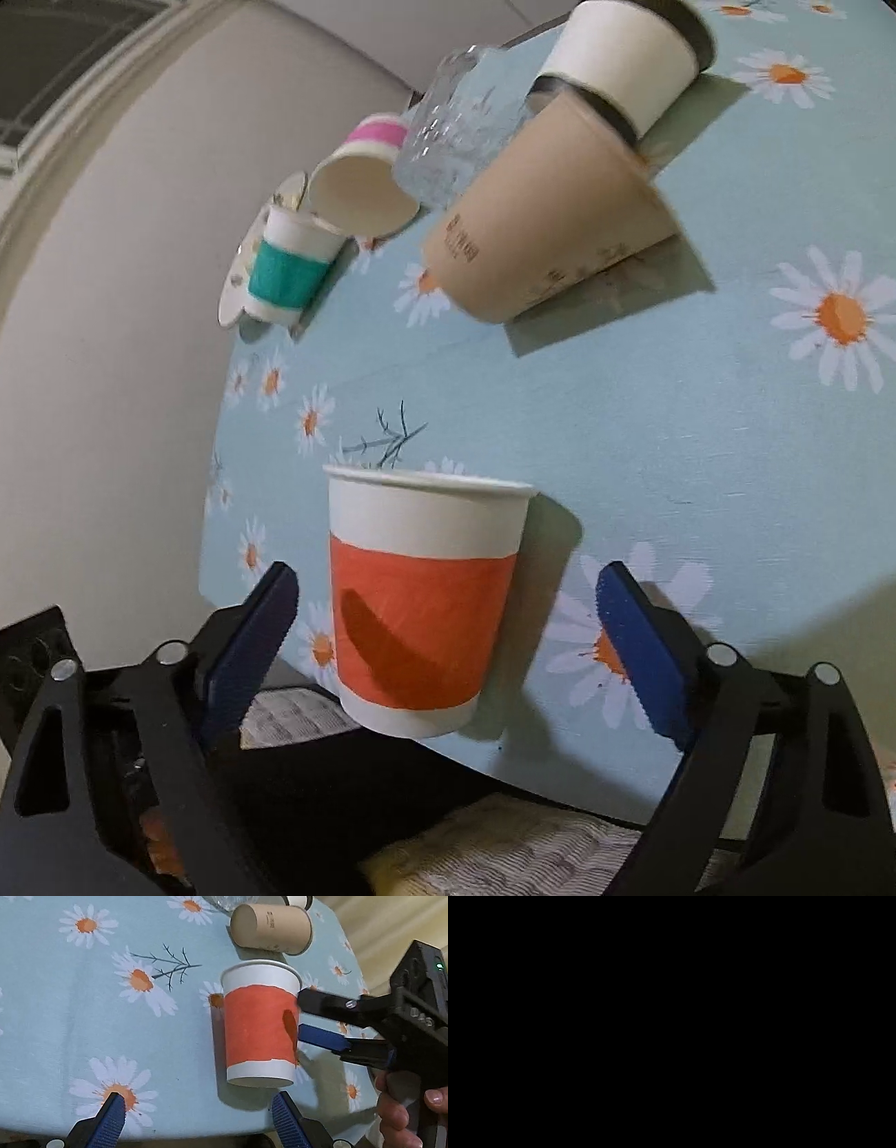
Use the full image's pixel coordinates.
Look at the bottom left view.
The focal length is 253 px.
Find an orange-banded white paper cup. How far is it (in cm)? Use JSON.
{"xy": [260, 1025], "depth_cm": 17.8}
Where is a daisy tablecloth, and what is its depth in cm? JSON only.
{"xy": [36, 971], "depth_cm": 16.3}
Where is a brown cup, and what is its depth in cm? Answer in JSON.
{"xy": [275, 928], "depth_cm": 25.6}
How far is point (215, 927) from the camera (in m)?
0.280
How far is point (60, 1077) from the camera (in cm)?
14.9
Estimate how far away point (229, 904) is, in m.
0.297
